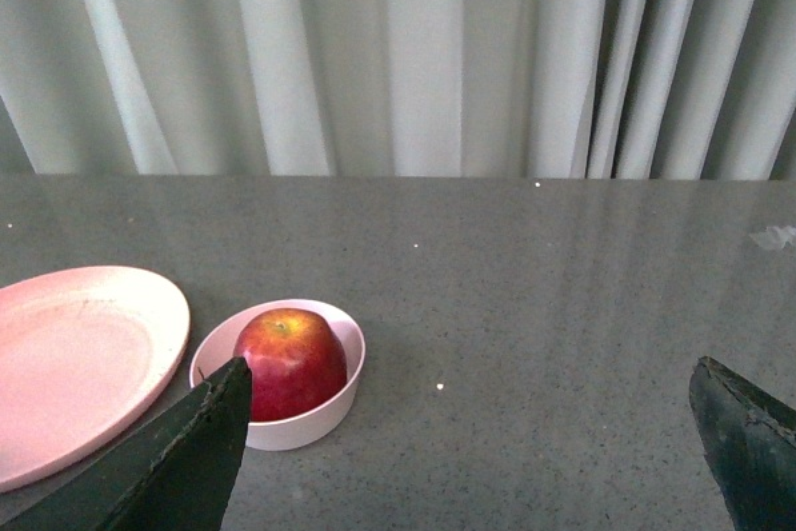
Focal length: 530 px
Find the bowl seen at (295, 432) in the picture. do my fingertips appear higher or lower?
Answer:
higher
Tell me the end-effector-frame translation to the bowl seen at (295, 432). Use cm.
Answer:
9.5 left, 20.5 down, 16.5 forward
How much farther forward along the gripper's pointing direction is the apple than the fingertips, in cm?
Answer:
18.9
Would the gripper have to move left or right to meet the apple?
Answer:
left
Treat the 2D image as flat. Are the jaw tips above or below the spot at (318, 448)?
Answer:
above
